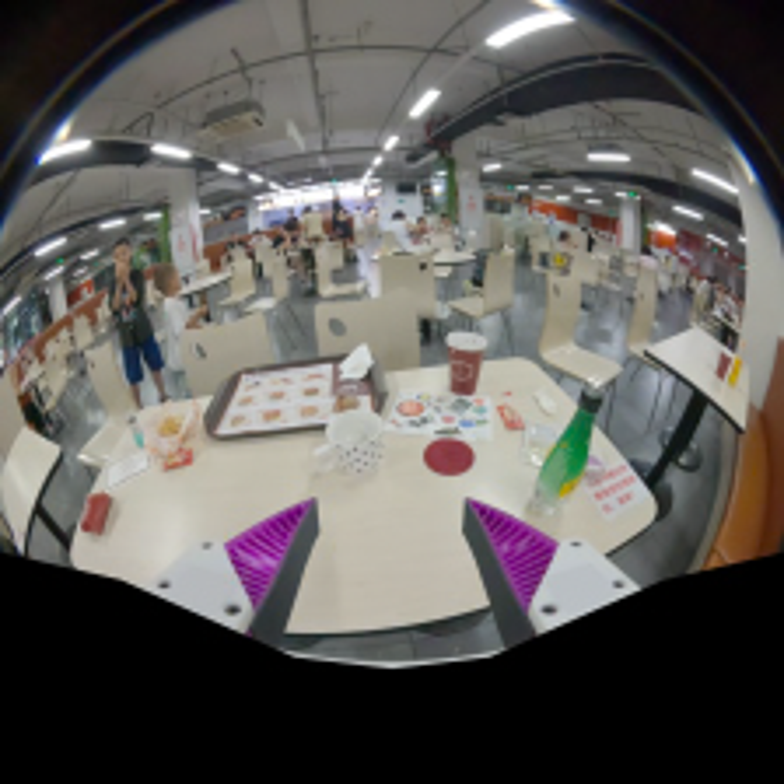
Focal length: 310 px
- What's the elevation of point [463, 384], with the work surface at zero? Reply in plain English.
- Its height is 2.9 cm.
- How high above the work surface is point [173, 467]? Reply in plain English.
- It's 0.0 cm up.
